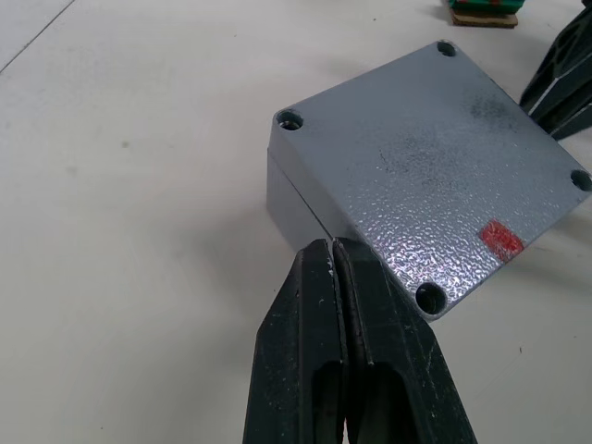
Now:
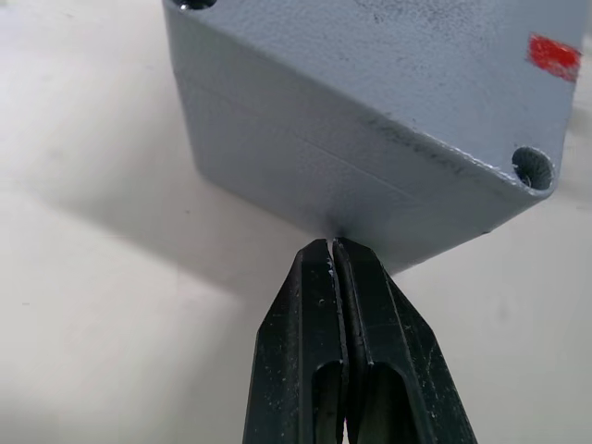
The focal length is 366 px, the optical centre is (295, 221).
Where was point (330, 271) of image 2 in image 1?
on the gripper
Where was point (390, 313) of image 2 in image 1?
on the gripper
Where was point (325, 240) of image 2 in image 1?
on the gripper
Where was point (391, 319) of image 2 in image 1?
on the gripper
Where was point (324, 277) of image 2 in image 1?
on the gripper
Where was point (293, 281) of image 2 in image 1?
on the gripper
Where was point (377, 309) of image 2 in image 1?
on the gripper
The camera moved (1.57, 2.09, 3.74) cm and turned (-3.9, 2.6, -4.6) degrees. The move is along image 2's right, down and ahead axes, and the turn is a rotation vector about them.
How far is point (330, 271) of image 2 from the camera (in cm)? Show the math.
Match in image 1: it moves with the camera, so can't triangulate
Depth by eye ≈ 8.0 cm
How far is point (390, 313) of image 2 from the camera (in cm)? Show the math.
Match in image 1: it moves with the camera, so can't triangulate
Depth by eye ≈ 6.5 cm
